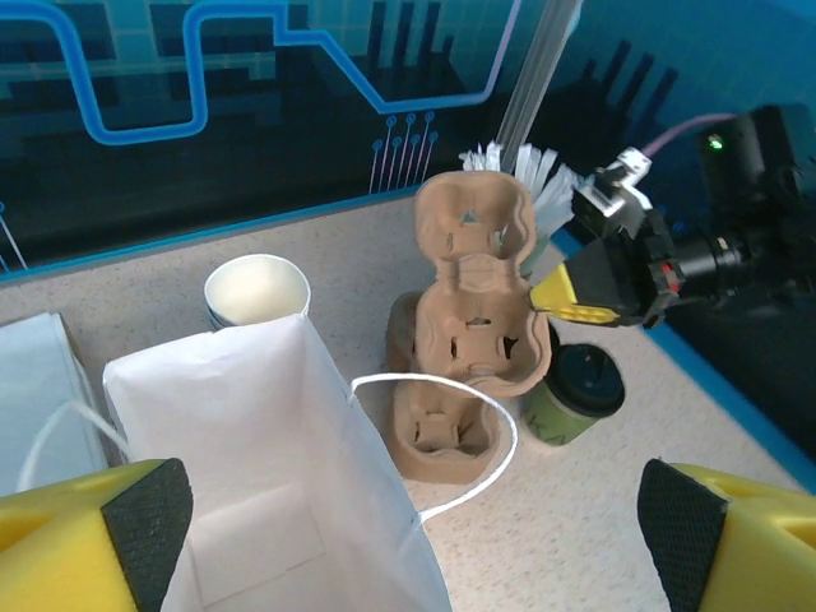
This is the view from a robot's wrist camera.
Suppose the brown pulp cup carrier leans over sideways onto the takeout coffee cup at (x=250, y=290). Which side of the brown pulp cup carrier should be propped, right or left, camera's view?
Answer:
Left
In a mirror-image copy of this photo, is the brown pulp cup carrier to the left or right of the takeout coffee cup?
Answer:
Left
